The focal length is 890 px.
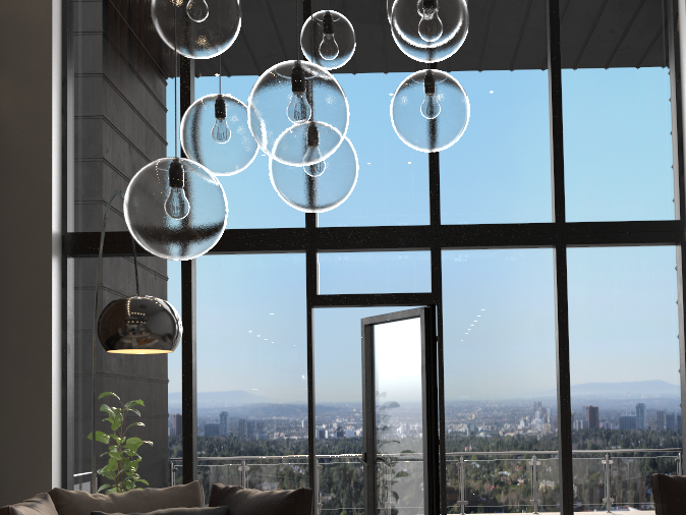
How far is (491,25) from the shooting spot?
6476mm

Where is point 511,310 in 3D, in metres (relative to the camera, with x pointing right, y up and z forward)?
(1.17, -0.37, 6.12)

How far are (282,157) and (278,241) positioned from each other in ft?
13.4

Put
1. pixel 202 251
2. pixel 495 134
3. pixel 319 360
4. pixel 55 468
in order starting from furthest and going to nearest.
1. pixel 319 360
2. pixel 495 134
3. pixel 55 468
4. pixel 202 251

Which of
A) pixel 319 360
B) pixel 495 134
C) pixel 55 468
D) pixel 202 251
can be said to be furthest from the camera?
pixel 319 360

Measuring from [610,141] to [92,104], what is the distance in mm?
3650

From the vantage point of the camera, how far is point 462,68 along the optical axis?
644 centimetres

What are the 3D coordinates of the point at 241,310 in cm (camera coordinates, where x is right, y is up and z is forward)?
(-70, -38, 626)

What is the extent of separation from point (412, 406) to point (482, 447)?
23.1 inches

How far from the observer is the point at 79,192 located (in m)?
6.49

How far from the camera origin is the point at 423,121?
2625mm

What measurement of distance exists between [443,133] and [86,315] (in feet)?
14.1

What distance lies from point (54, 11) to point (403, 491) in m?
4.09

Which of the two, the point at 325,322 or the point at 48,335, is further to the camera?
the point at 325,322

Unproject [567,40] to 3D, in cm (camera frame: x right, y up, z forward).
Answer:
(159, 152, 642)

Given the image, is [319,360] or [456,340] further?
[319,360]

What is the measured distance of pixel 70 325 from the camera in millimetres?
6291

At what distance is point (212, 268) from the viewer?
249 inches

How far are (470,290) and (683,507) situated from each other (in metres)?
2.23

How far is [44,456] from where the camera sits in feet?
19.4

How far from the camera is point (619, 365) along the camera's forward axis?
5993 millimetres

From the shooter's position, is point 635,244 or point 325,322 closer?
point 635,244

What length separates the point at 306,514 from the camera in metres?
4.12
